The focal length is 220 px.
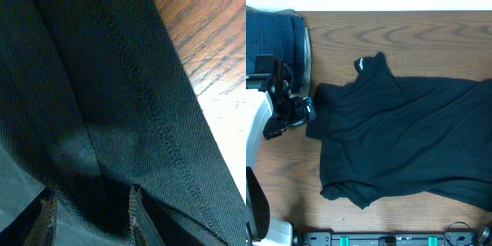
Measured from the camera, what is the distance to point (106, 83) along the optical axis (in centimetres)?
8.7

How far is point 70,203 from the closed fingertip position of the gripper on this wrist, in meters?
0.02

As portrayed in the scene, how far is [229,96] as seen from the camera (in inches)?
3.42

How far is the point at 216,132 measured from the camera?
0.09 meters

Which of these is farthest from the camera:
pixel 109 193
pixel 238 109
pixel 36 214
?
pixel 109 193

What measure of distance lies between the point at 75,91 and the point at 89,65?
0.48 inches

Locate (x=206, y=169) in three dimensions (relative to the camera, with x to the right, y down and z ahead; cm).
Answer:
(3.5, 2.0, 10.1)

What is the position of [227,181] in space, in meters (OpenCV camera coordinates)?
(0.045, 0.026, 0.104)

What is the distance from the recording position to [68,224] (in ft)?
0.39

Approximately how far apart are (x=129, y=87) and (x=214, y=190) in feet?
0.20

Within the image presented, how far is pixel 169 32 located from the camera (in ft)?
0.25

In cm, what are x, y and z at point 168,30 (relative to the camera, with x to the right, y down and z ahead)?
(1.5, -3.1, 7.6)

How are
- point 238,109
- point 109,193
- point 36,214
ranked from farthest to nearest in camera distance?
point 109,193, point 238,109, point 36,214

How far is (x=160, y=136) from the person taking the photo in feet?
0.31

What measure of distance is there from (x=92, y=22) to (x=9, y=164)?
0.269 feet

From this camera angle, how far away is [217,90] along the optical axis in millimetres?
86

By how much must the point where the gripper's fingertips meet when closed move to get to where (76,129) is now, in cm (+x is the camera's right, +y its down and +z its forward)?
(-0.7, -3.2, 0.2)

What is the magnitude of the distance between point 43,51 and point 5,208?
99mm

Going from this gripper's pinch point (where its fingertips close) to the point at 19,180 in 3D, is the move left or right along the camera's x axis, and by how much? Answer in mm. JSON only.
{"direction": "left", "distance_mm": 42}

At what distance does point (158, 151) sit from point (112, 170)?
24 millimetres

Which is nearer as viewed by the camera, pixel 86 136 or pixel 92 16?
pixel 92 16

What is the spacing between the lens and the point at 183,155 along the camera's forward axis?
98 millimetres

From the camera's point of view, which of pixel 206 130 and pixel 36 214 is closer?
pixel 36 214

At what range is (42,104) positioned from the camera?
91 mm

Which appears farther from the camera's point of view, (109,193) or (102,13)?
(109,193)

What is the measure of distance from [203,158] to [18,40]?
0.291 feet

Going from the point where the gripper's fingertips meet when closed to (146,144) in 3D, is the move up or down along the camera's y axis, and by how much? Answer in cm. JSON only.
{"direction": "up", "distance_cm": 2.5}
